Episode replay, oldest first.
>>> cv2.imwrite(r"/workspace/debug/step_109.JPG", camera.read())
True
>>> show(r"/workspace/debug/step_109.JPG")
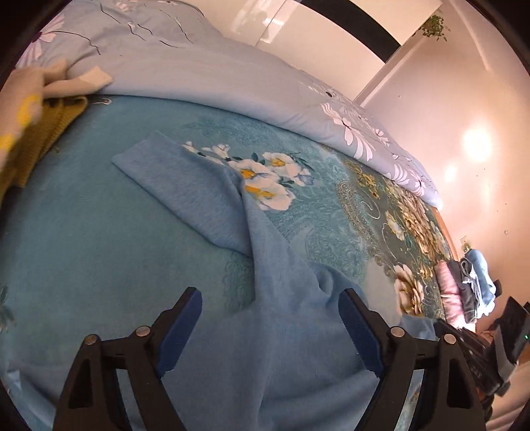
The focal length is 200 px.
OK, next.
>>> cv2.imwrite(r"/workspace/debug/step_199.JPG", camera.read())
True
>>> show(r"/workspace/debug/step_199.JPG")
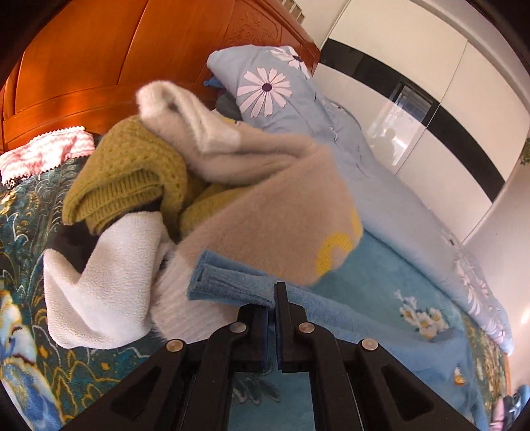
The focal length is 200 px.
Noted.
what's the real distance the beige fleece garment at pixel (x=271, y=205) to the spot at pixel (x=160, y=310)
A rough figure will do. 5 inches.
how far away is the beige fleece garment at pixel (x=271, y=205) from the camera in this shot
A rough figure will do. 6 inches.
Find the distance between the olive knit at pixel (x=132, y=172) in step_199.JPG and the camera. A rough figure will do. 5 inches.
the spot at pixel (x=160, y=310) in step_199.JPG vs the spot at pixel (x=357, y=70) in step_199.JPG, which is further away The spot at pixel (x=357, y=70) in step_199.JPG.
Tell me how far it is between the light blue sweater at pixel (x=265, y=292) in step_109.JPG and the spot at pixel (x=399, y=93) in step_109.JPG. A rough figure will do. 136 inches.
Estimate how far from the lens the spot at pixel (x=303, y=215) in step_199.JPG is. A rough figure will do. 7 inches.
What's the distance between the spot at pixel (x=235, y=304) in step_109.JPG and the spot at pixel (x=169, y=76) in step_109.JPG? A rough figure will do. 17 inches.
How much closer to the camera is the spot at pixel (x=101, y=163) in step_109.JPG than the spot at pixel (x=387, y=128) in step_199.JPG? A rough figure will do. 43 inches.
